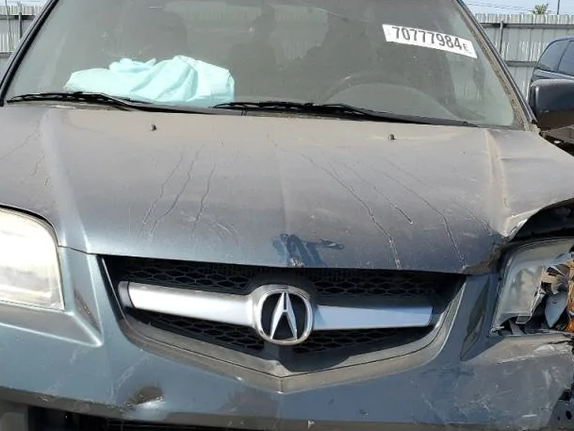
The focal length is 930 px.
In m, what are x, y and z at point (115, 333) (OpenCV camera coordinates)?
(-0.35, 0.24, 1.87)

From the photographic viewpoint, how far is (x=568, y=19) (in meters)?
23.0

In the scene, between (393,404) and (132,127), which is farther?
(132,127)

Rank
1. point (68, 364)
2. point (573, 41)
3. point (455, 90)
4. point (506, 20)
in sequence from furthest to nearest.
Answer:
point (506, 20) → point (573, 41) → point (455, 90) → point (68, 364)

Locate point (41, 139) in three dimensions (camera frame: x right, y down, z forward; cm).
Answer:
(-67, -21, 251)

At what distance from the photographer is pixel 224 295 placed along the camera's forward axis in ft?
6.33

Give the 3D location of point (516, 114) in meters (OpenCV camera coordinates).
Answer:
(0.77, -0.33, 3.20)

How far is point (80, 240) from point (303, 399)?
1.92 ft

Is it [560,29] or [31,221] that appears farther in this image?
[560,29]

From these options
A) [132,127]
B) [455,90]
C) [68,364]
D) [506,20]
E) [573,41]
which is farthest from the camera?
[506,20]

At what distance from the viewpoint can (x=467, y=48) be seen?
344 cm

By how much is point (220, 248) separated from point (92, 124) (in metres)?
0.92

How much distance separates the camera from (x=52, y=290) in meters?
1.97

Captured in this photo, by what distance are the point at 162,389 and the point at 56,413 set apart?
26 cm

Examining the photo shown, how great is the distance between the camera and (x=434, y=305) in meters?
2.04

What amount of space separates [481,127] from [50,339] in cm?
167

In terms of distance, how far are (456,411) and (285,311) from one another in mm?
412

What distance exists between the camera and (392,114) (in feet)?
9.95

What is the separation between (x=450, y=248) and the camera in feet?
6.78

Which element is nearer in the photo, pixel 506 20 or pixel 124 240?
pixel 124 240

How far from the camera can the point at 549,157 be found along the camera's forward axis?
2710 millimetres

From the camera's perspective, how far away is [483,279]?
6.78 ft

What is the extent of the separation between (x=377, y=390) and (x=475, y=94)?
5.42 ft
